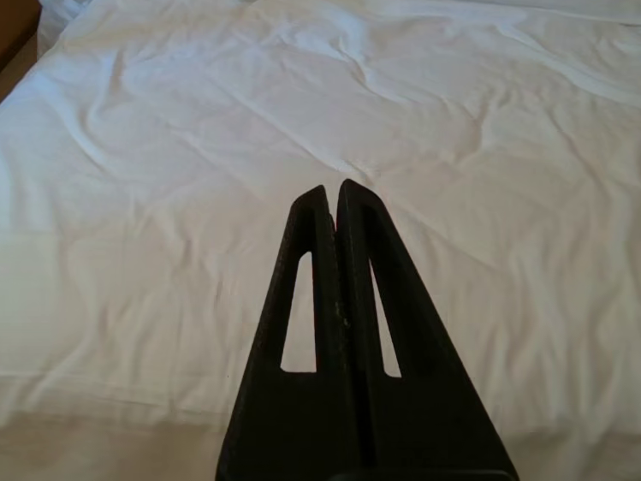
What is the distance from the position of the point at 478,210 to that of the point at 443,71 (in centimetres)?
30.3

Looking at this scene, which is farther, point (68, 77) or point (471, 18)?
point (471, 18)

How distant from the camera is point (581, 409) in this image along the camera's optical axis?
46.2 centimetres

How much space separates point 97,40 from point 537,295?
771mm

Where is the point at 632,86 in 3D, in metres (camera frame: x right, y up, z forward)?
(0.430, 0.215, 0.778)

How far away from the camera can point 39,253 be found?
21.09 inches

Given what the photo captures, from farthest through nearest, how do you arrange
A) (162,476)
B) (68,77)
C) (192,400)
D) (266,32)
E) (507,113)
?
1. (266,32)
2. (68,77)
3. (507,113)
4. (162,476)
5. (192,400)

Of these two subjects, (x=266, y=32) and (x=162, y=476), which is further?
(x=266, y=32)

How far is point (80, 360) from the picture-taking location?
1.557 feet

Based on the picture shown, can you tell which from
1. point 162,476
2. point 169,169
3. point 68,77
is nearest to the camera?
point 162,476

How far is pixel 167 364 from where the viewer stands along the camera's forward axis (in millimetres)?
473

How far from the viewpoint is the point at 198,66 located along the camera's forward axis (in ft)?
2.664

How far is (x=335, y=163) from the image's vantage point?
646 mm

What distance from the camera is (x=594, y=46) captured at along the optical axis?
0.863m

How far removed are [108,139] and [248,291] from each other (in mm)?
312

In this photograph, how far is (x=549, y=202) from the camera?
0.599 m

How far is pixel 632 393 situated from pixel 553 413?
69 mm

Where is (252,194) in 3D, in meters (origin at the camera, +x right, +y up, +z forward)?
(-0.076, 0.051, 0.604)

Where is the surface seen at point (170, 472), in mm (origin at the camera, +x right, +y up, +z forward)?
(-138, -214, 503)

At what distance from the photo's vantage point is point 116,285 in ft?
1.680

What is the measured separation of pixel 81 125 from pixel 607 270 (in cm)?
62.7

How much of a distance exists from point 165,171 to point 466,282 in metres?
0.354

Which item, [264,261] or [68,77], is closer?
[264,261]
